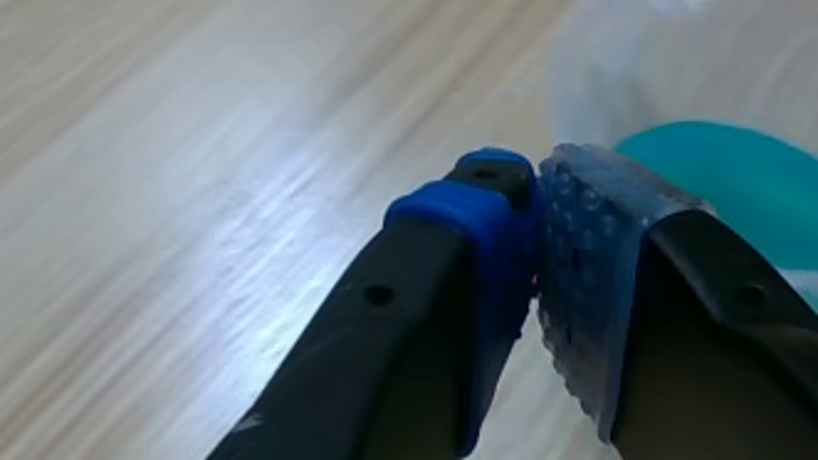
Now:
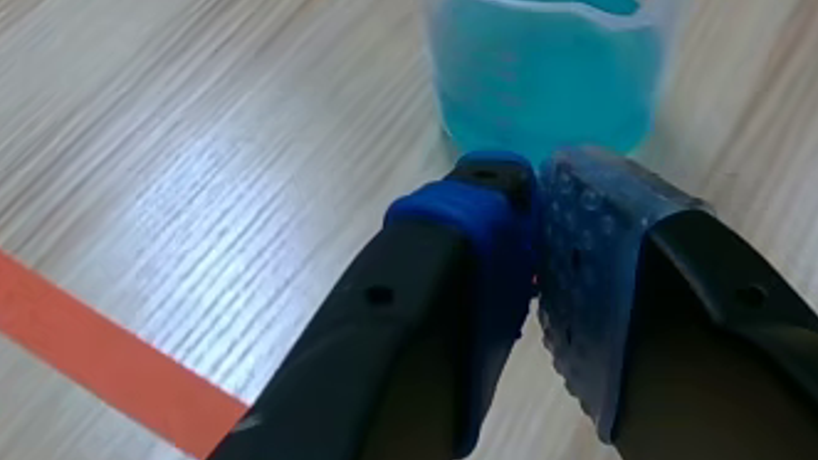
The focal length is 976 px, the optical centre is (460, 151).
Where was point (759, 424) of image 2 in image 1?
on the gripper
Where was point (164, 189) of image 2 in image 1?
[216, 399]
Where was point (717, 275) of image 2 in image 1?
on the gripper
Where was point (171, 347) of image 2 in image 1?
out of view
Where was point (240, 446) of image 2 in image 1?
on the gripper
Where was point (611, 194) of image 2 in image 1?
on the gripper
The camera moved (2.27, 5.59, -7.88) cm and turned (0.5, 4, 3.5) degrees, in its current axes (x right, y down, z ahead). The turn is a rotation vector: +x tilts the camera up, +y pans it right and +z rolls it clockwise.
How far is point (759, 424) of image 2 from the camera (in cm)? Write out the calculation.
Same point in image 1: it moves with the camera, so can't triangulate
Depth by eye ≈ 7.3 cm
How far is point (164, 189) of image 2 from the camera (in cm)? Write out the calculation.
Same point in image 1: (216, 399)
Lens distortion: small
With the camera's turn undone = (216, 399) rotated by (-0.5, -4, -3.5) degrees = (158, 430)
Parallax in y = 430 - 189 = 241 px
Pixels from centre = 430 - 151 = 279 px
Depth = (focal length × move down - pixels from centre × move ahead) / parallax = (976 × 5.59 - 279 × (-7.88)) / 241 = (5455.84 - (-2198.52)) / 241 = 7654.36 / 241 = 31.8 cm
